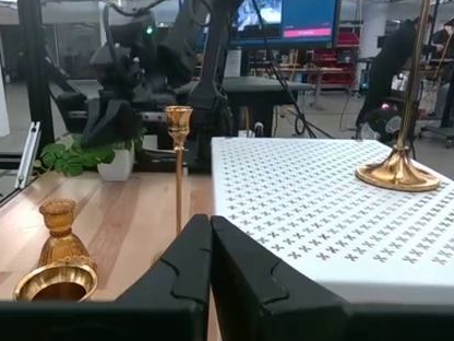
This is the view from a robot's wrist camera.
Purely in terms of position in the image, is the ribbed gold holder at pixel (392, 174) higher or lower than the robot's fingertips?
The ribbed gold holder at pixel (392, 174) is higher in the image.
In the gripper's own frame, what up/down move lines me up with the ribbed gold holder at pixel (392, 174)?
Go 5.9 cm down.
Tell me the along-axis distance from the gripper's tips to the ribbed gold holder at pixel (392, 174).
Around 19.7 cm to go.
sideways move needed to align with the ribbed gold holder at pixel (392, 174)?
Probably 18.2 cm right.
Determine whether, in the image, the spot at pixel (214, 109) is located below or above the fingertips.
In the image, the spot at pixel (214, 109) is above the fingertips.
